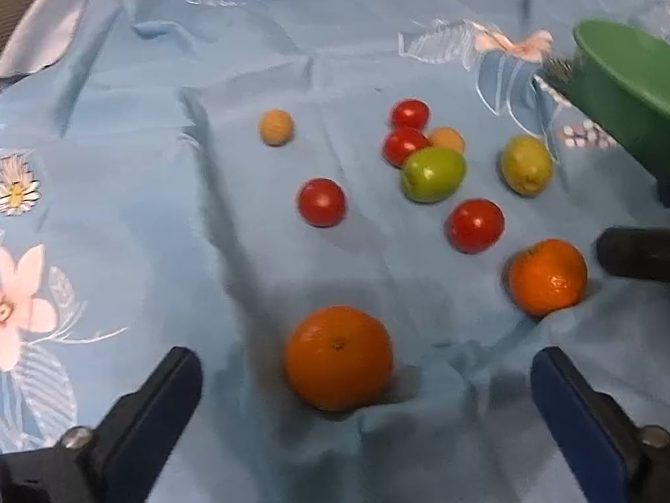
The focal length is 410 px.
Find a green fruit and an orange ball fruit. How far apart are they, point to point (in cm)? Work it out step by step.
Green fruit: at (431, 172), depth: about 23.7 cm
Orange ball fruit: at (339, 352), depth: about 15.1 cm
Gap in the image plane: about 9.5 cm
Depth gap = 23.7 - 15.1 = 8.6 cm
Total distance = sqrt(gap in the image plane^2 + depth gap^2) = sqrt(9.5^2 + 8.6^2) = 12.8 cm
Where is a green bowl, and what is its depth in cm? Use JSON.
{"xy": [637, 64], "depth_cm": 33.8}
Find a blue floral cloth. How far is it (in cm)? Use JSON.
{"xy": [111, 217], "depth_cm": 22.7}
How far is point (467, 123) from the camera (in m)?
0.31
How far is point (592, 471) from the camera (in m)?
0.07
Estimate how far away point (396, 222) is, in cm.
24.4
